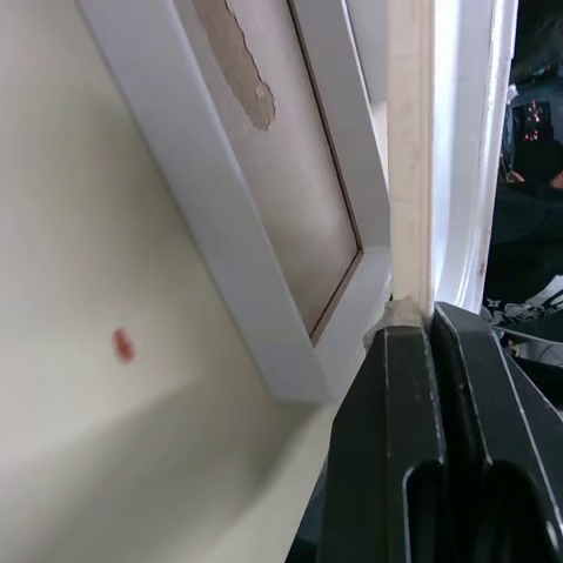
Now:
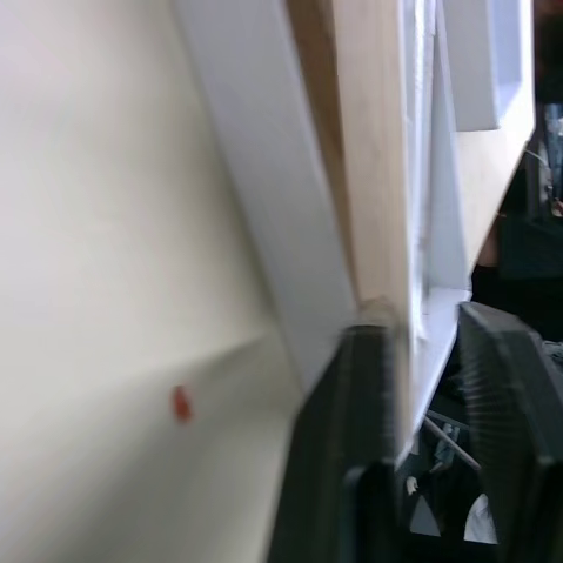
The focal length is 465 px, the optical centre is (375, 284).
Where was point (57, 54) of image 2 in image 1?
out of view
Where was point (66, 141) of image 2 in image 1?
out of view
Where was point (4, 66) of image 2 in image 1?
out of view
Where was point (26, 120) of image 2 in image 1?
out of view
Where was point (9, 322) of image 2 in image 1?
out of view
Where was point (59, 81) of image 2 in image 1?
out of view
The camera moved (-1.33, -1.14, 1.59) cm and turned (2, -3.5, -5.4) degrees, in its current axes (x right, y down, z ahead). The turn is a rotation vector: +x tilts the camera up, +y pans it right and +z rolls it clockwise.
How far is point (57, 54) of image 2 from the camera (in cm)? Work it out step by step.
In image 1: out of view, so can't triangulate
Estimated depth ≈ 6.8 cm
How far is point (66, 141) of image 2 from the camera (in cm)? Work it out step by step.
In image 1: out of view, so can't triangulate
Estimated depth ≈ 7.0 cm
